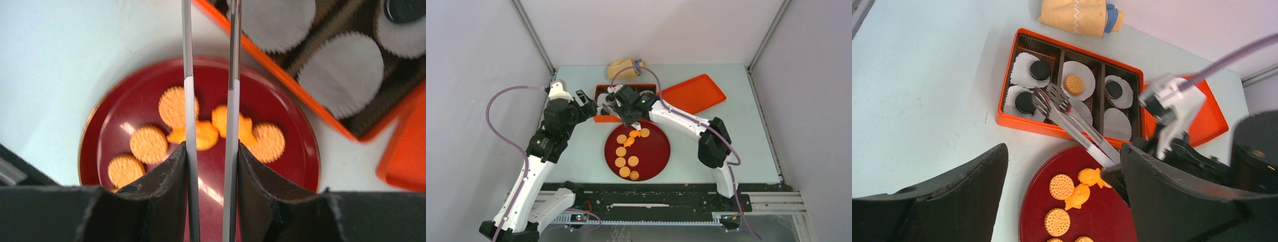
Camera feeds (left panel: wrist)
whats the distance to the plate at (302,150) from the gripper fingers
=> 0.172 metres.
